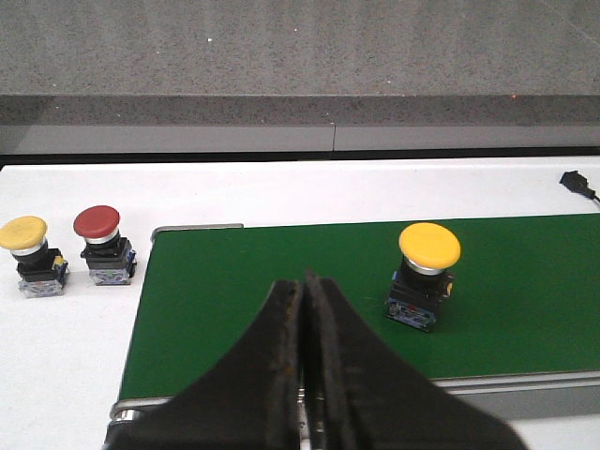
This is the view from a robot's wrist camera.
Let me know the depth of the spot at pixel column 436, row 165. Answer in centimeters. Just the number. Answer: 60
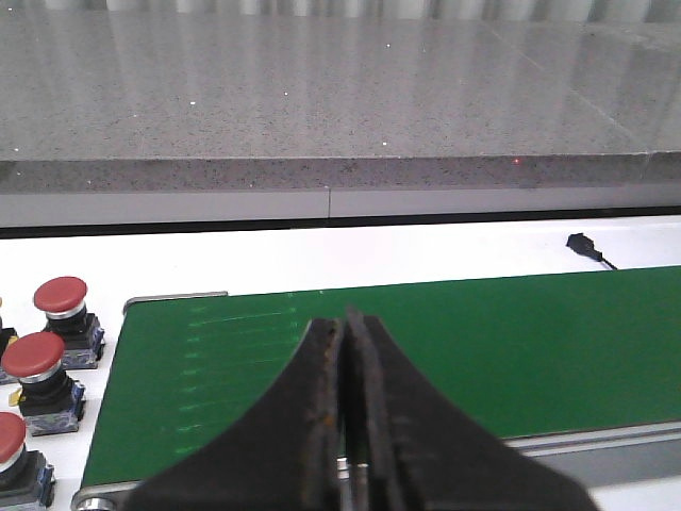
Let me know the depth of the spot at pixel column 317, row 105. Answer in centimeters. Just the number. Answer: 68
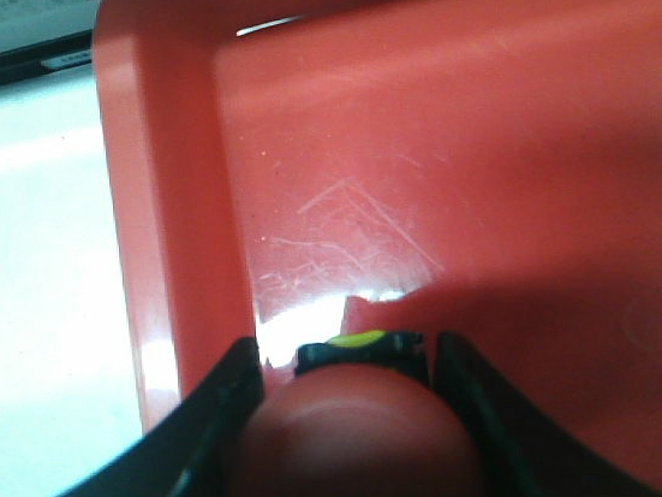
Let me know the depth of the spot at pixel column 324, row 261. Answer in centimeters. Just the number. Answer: 18
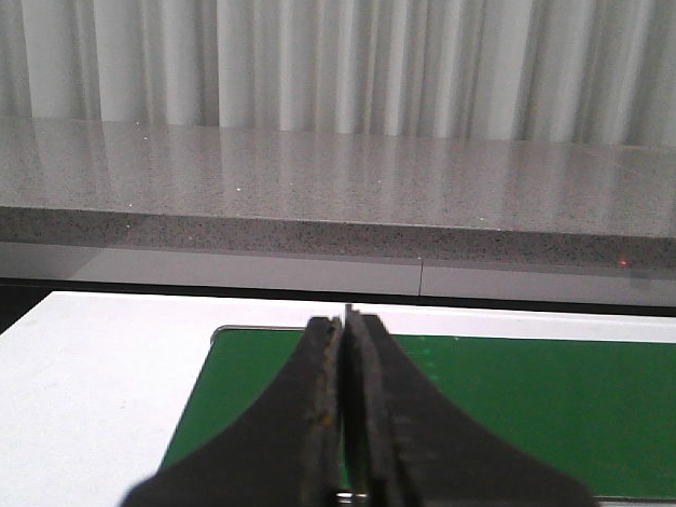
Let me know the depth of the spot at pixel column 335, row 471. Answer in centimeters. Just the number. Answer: 8
